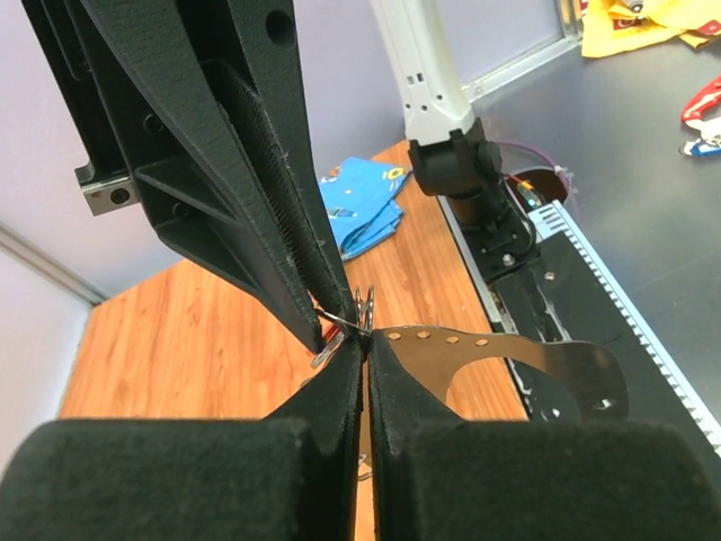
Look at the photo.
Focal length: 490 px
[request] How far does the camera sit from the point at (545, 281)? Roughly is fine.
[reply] ~515 mm.
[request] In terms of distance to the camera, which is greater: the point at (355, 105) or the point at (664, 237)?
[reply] The point at (355, 105).
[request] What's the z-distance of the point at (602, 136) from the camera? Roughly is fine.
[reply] ~604 mm.
